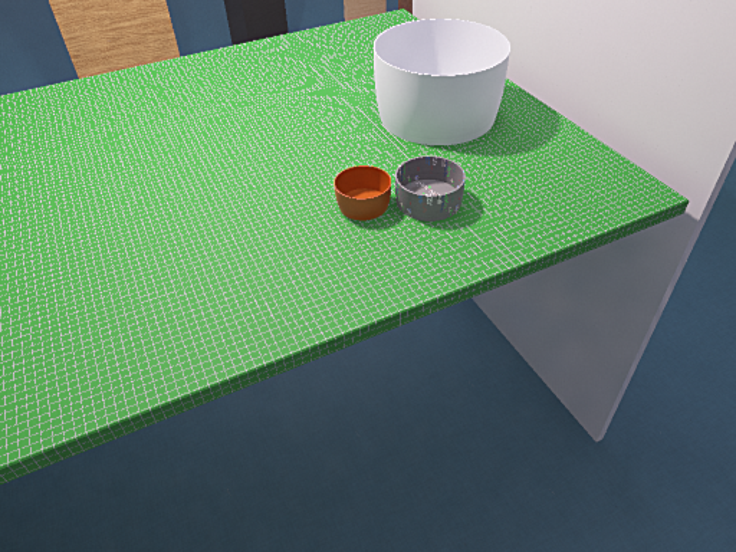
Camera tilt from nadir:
46°
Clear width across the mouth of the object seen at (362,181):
0.09 metres
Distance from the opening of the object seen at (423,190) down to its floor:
0.04 metres
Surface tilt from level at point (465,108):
87°
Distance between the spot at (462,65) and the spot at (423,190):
0.39 metres
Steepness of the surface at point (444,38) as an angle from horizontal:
89°
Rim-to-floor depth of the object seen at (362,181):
0.04 metres
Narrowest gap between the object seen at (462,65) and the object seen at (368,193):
0.16 metres
